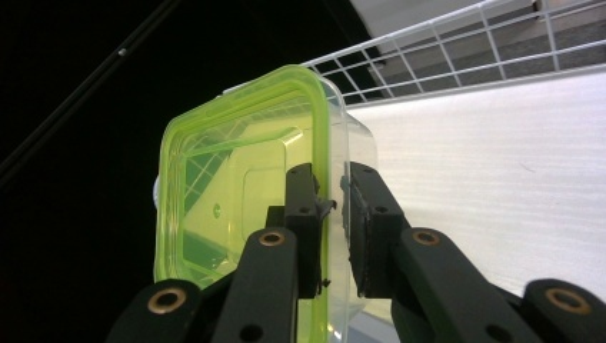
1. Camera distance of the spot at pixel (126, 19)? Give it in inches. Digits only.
41
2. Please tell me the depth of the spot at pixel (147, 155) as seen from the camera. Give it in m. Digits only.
1.11
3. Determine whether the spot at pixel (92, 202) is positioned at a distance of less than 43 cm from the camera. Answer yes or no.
No
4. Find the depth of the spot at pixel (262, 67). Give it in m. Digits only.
1.37
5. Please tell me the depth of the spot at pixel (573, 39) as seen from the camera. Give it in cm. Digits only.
121
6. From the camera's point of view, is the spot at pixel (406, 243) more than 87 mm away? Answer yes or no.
No
